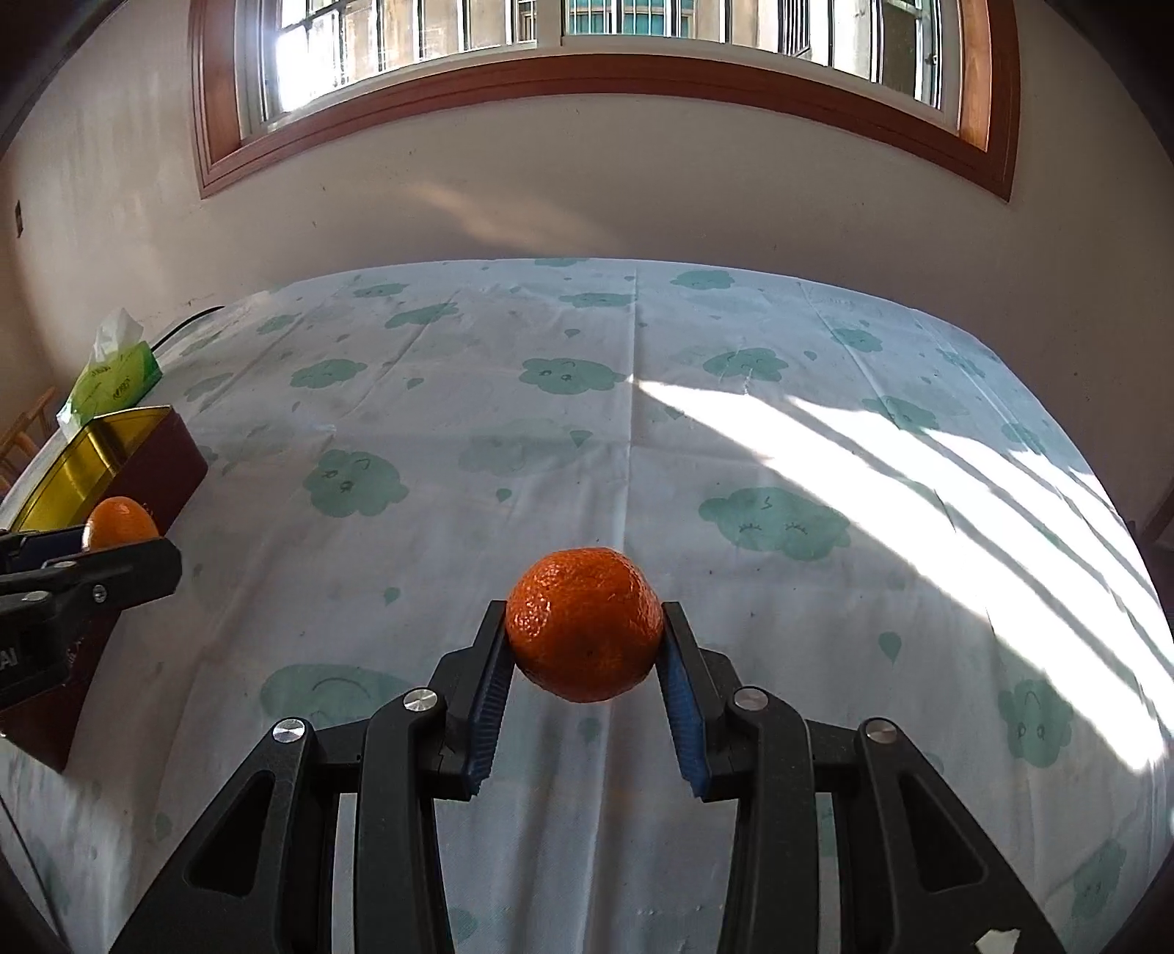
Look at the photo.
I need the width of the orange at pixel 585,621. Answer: Around 36 millimetres.
